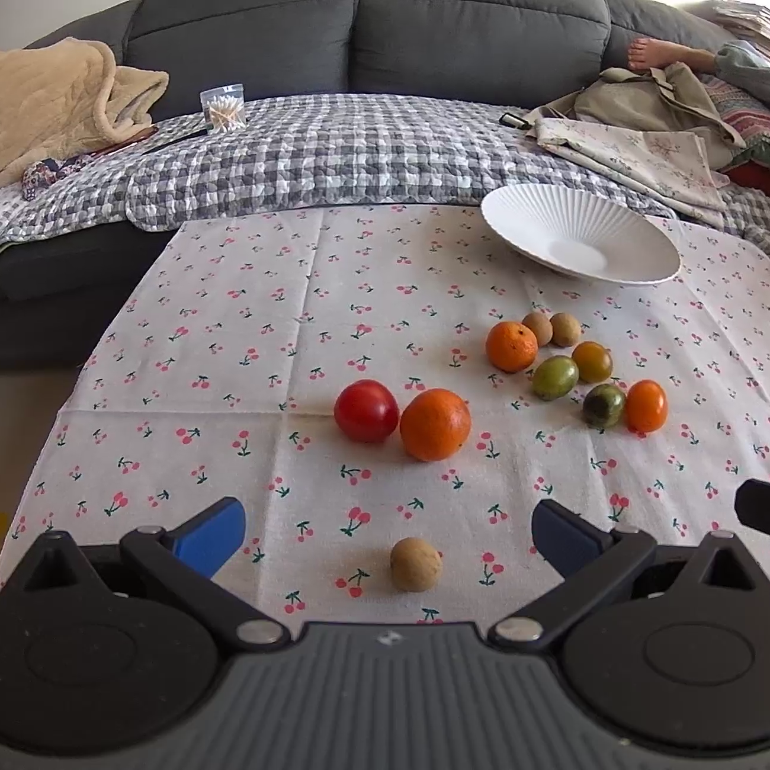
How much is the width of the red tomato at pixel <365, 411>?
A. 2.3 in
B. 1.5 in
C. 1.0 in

B.

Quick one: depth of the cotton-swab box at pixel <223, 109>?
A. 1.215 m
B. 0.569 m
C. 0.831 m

B.

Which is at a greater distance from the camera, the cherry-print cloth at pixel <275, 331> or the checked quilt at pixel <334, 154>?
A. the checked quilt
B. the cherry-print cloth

A.

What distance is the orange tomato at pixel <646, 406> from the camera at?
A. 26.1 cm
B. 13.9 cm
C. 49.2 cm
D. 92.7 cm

A.

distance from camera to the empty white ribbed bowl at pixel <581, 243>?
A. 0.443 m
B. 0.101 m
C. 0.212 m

A.

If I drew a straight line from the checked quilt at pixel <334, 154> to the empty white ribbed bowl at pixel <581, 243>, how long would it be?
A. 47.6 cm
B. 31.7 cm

B.

